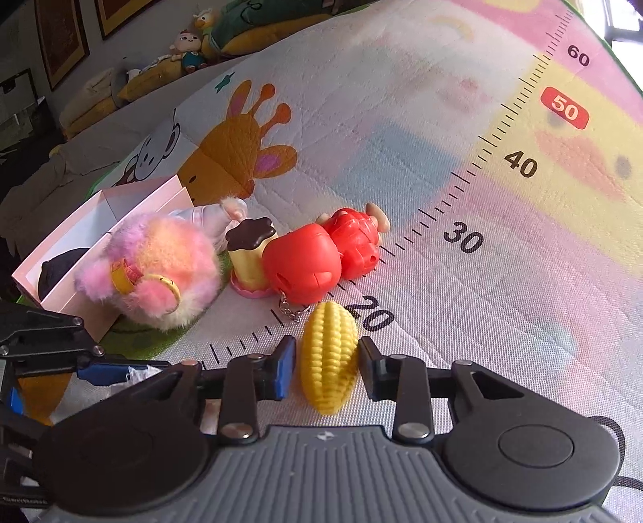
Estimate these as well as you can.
Is the small pudding toy less than 9 centimetres away from where the picture was taken?

Nope

Is a yellow toy corn cob in the frame?

Yep

